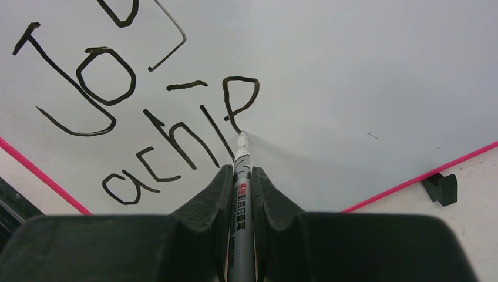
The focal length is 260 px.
The width of the black clip is 2.8 centimeters.
Comparing how far the grey marker and the black clip are from the camera, the farther is the black clip.
